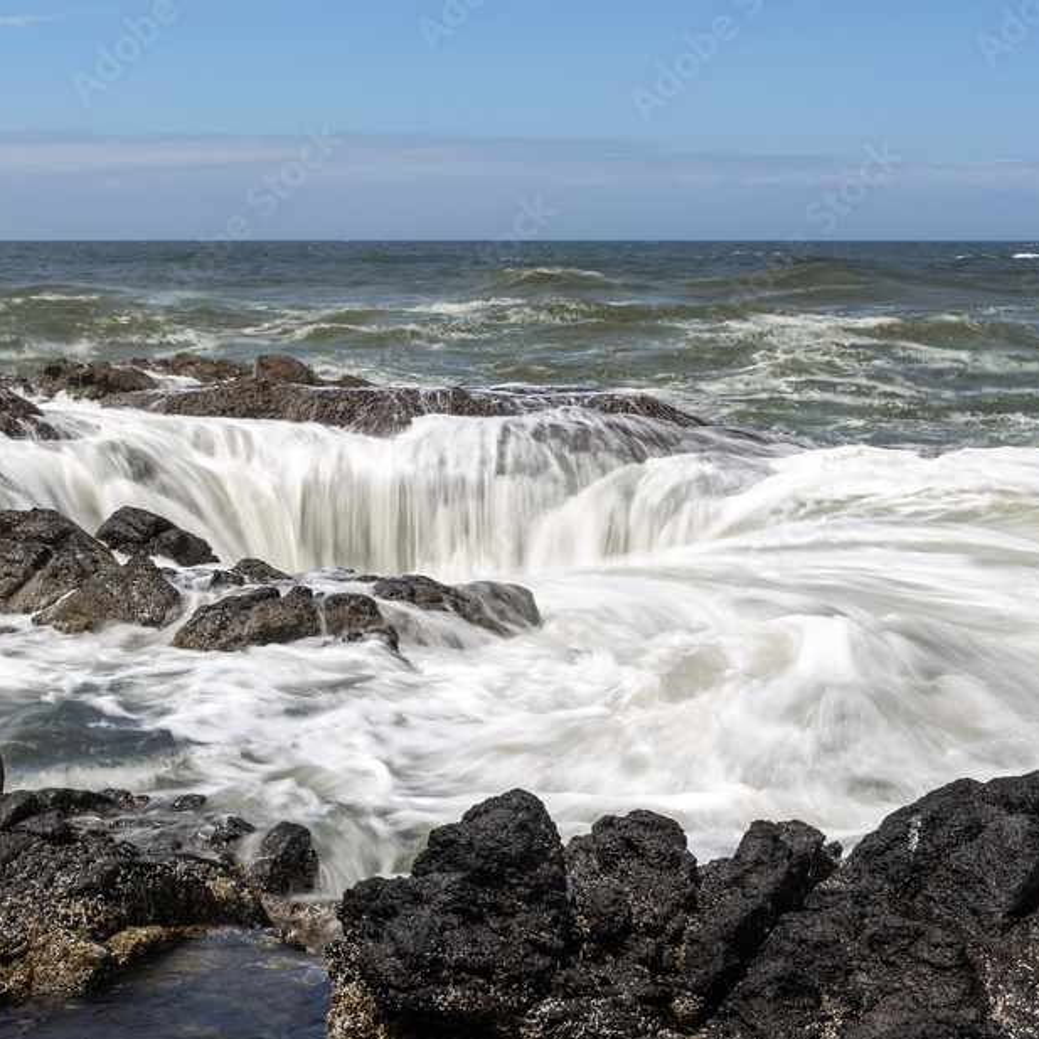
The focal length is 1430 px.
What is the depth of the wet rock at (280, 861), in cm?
473.0
